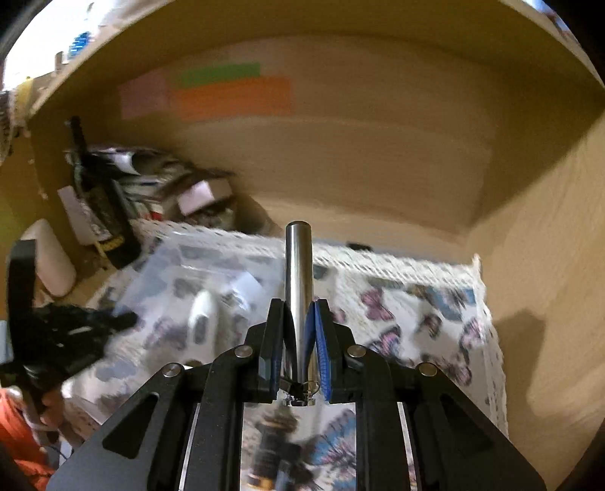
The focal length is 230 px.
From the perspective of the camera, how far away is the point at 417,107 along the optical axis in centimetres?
24.3

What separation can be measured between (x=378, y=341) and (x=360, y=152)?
0.26m

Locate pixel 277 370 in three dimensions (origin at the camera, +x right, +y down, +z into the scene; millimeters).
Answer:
(-7, 43, 75)

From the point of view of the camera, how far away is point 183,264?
13.26 inches

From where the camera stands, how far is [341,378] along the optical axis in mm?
70

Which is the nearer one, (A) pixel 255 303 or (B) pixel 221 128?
(A) pixel 255 303

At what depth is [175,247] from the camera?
297 mm

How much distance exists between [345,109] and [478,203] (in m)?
0.26

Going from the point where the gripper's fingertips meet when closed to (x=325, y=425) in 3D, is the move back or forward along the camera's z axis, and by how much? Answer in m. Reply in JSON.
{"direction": "forward", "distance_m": 0.051}

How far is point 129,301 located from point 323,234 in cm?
35.2

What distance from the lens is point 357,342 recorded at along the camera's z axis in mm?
253

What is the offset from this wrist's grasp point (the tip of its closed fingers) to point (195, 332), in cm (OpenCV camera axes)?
(-11.6, 5.7, 10.7)

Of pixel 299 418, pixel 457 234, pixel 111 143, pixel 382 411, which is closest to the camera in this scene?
pixel 382 411

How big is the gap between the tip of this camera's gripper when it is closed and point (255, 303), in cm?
16.5

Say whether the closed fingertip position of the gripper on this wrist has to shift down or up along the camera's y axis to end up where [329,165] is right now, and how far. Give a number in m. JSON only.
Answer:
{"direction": "up", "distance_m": 0.167}

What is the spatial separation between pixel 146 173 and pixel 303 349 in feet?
1.30

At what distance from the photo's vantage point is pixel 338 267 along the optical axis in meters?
0.34

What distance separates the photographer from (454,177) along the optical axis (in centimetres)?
28.6

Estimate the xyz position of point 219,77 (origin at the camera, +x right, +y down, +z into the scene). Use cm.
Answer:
(-12.0, -27.0, 27.5)

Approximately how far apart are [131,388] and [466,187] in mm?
545

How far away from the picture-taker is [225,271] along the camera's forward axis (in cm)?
33.7

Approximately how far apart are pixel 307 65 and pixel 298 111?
0.07 meters

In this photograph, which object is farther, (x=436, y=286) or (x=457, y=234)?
(x=457, y=234)

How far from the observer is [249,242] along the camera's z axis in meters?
0.34

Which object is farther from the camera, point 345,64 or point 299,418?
point 345,64

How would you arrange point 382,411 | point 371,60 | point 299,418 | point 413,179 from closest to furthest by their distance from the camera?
point 382,411
point 299,418
point 371,60
point 413,179

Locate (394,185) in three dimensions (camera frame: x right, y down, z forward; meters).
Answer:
(0.151, -0.101, 0.330)
